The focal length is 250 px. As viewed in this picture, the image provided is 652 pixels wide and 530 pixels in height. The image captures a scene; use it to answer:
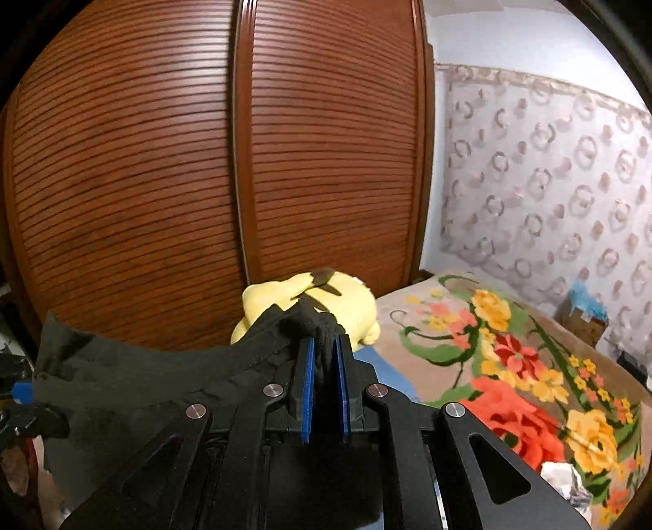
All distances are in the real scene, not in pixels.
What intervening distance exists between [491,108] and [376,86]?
907 millimetres

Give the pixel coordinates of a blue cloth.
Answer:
[387,375]

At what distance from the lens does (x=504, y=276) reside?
132.3 cm

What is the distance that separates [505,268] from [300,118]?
1.45 metres

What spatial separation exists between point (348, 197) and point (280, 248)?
31.1 centimetres

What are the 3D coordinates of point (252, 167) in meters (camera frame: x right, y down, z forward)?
(-0.199, -0.308, 0.640)

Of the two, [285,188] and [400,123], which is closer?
[285,188]

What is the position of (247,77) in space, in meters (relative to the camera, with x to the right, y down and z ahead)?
(-0.209, -0.551, 0.510)

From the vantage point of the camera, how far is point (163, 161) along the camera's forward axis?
0.52m

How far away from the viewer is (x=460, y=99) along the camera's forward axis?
1.14m

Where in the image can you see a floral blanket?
(509,367)

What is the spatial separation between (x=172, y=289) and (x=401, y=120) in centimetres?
107.1

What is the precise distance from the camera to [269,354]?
13.6cm

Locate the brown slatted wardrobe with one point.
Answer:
(204, 163)

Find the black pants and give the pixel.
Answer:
(143,371)

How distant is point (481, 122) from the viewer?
3.641 feet

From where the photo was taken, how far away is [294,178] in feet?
2.39

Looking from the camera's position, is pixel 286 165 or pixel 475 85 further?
pixel 475 85

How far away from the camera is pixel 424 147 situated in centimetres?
99.9

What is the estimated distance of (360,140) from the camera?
31.76 inches
